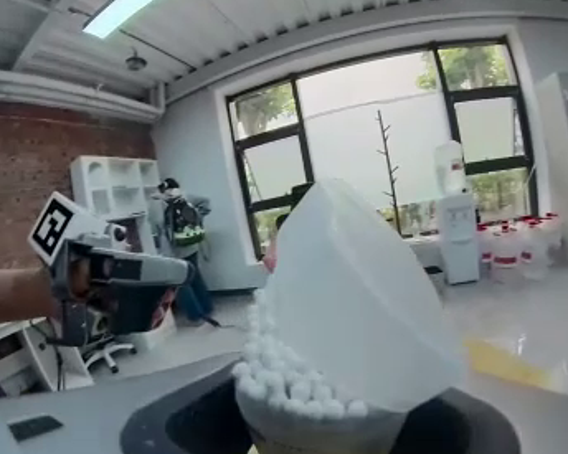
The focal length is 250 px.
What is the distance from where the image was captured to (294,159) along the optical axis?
3036mm

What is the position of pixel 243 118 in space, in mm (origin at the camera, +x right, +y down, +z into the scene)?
(-565, -1464, 3223)

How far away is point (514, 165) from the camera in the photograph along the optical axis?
2104 mm

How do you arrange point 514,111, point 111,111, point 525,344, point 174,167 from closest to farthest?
point 525,344 → point 514,111 → point 111,111 → point 174,167

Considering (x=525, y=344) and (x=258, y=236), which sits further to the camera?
(x=258, y=236)

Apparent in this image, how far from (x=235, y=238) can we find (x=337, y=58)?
2.543 m

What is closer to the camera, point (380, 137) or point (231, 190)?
point (380, 137)

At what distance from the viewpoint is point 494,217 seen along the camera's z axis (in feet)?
7.630

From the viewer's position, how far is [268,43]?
2.519m

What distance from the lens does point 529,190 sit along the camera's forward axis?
2.045 meters

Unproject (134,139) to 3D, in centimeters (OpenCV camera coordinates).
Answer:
(-205.7, -118.4, 311.5)

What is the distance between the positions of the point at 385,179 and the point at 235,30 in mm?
2344

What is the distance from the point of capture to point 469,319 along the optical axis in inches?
57.16

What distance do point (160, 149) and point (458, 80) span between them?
13.049 feet

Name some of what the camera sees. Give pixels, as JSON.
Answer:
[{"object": "grey container", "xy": [314, 444]}]

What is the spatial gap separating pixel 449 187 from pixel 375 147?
1.037 metres

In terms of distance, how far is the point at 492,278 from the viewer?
184.1 centimetres

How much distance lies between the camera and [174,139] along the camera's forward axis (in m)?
3.307
